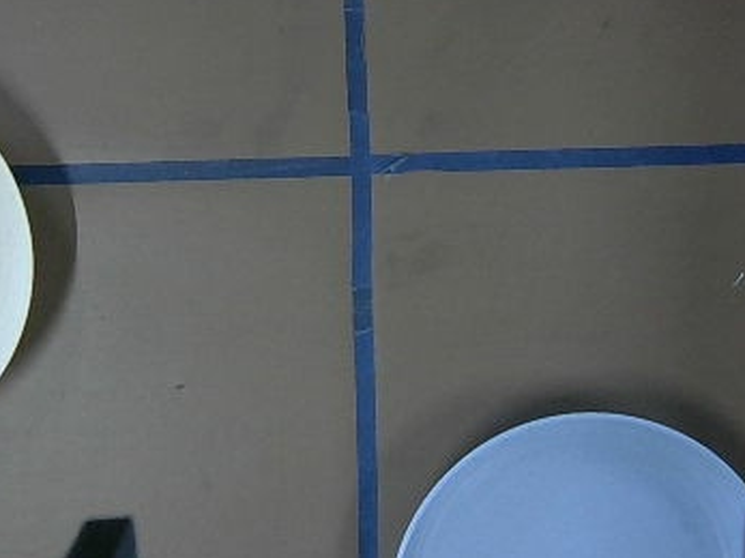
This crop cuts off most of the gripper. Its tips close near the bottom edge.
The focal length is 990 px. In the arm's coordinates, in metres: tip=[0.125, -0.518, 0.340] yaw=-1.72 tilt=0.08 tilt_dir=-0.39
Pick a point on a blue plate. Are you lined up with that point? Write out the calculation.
Blue plate: at (580, 554)
Going straight down, the gripper lands at: (375, 281)
Error right in the image ≈ 0.105 m
Error up in the image ≈ -0.146 m
Image right, in the arm's axes = (cos(yaw), sin(yaw)) = (cos(-1.72), sin(-1.72)) = (-0.149, -0.989)
Image up, in the arm's axes = (-sin(yaw), cos(yaw)) = (0.989, -0.149)
Move = error right · image right + error up · image up = 0.105 · (-0.149, -0.989) + (-0.146) · (0.989, -0.149) = (-0.160, -0.082) m
Goal = tip + move = (0.125, -0.518) + (-0.160, -0.082) = (-0.035, -0.600) m
Length of the move = √((-0.160)² + (-0.082)²) = 0.180 m
Lined up (within 0.02 m)? 0.180 ≥ 0.02, so no
